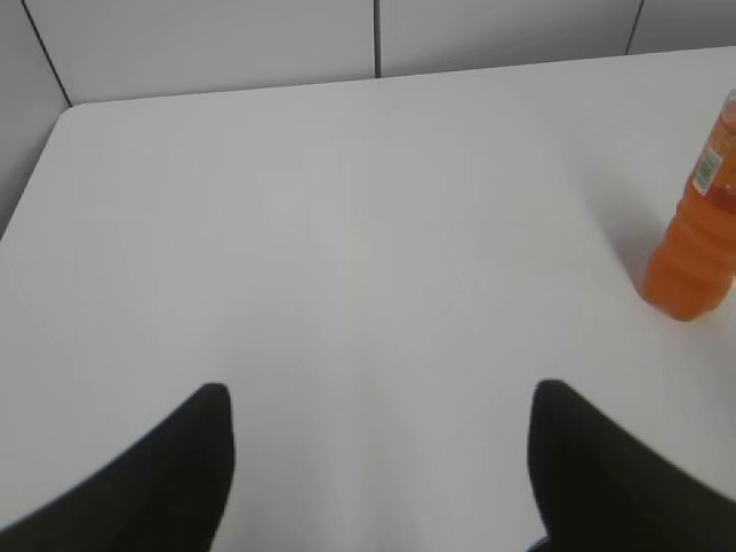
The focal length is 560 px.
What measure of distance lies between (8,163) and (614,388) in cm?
59.1

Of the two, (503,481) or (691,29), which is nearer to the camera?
(503,481)

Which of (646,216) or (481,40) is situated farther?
(481,40)

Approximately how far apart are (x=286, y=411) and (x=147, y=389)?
103mm

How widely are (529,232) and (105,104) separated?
0.517 metres

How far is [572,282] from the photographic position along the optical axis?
466 millimetres

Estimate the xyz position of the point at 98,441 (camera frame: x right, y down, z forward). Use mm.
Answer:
(-180, 123, 381)

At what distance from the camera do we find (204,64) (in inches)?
26.95

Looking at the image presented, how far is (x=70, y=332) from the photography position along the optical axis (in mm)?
445

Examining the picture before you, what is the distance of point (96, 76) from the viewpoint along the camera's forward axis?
2.212 ft

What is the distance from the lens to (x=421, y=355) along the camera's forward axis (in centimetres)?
42.1

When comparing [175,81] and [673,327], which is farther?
[175,81]

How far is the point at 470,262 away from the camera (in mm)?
484

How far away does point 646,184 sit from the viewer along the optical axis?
0.550m

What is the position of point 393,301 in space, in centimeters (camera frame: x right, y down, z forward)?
(2.1, 3.6, 45.7)

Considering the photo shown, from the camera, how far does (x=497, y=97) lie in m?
0.667

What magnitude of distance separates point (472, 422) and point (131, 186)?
403 millimetres

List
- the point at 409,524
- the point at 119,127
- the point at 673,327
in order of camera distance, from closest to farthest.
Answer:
1. the point at 409,524
2. the point at 673,327
3. the point at 119,127

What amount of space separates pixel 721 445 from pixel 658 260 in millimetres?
134

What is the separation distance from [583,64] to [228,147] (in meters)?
0.448

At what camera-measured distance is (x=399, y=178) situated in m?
0.568

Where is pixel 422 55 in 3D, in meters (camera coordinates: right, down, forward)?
(0.069, -0.257, 0.725)

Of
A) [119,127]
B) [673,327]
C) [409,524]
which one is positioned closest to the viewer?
[409,524]
